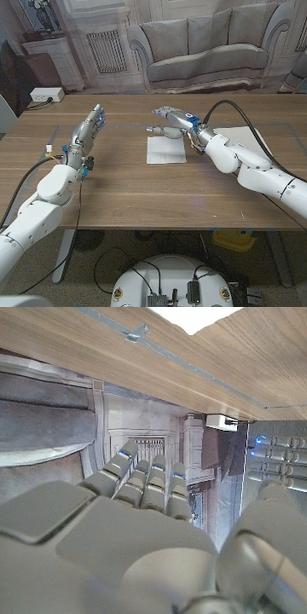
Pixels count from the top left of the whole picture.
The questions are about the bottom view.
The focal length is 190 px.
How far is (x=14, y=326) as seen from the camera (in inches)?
13.04

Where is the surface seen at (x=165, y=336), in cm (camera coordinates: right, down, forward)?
(1.9, -15.5, 26.3)

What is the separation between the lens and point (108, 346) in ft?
1.092

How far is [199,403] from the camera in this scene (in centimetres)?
61.4

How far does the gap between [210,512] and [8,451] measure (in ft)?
2.352

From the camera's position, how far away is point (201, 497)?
79.9 cm

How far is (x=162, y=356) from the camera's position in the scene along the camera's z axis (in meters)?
0.326

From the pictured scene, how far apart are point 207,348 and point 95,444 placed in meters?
0.388

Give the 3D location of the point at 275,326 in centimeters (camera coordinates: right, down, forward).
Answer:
(13.7, -13.8, 19.5)

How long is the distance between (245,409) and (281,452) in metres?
0.349

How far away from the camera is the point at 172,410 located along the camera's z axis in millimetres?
695

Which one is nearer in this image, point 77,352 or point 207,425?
point 77,352

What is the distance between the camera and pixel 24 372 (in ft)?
1.510

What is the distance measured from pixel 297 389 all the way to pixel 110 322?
35.9 centimetres

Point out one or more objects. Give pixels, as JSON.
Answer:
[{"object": "paper towel", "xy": [194, 314]}]

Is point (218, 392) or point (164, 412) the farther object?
point (164, 412)

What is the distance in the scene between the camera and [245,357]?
0.898 feet

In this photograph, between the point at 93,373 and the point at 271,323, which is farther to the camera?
the point at 93,373
